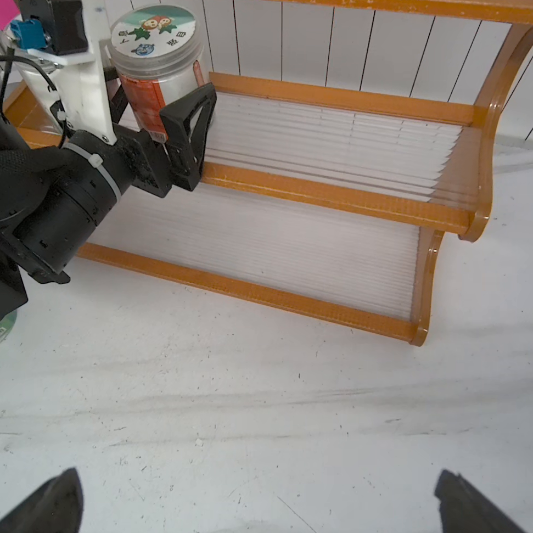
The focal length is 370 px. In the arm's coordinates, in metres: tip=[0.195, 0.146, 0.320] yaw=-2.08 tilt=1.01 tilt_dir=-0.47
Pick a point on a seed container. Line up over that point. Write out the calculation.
Seed container: pixel (153, 65)
Where the gripper would land: (276, 518)
Gap right in the image ≈ -0.092 m
Gap up in the image ≈ 0.294 m
Image right, in the arm's axes = (cos(yaw), sin(yaw)) = (cos(-2.08), sin(-2.08)) = (-0.487, -0.873)
Image up, in the arm's axes = (-sin(yaw), cos(yaw)) = (0.873, -0.487)
Move = gap right · image right + gap up · image up = -0.092 · (-0.487, -0.873) + 0.294 · (0.873, -0.487) = (0.301, -0.063) m
New position = tip + move = (0.195, 0.146) + (0.301, -0.063) = (0.496, 0.083) m
Length of the move = √(0.301² + (-0.063)²) = 0.308 m
Already lined up (within 0.02 m)? 0.308 ≥ 0.02, so no
